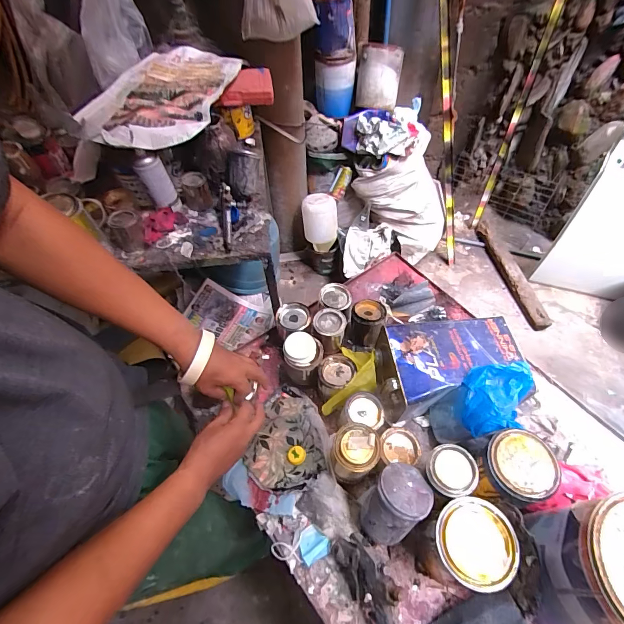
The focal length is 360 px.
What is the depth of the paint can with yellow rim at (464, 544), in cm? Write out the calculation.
Opposite edges: (407, 549), (520, 549)
Actual size ≈ 16.6 cm
Apparent size = 520 - 407 = 113 px
Depth = focal length · actual size / apparent size = 360 · 16.6 / 113 = 52.9 cm
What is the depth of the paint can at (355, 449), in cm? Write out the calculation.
Opposite edges: (354, 423), (354, 483)
Actual size ≈ 9.6 cm
Apparent size = 483 - 423 = 60 px
Depth = focal length · actual size / apparent size = 360 · 9.6 / 60 = 57.6 cm
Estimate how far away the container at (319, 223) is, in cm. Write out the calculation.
Opposite edges: (318, 193), (321, 253)
Actual size ≈ 27.2 cm
Apparent size = √((321 - 318)² + (253 - 193)²) = 60 px
Depth = focal length · actual size / apparent size = 360 · 27.2 / 60 = 163.2 cm
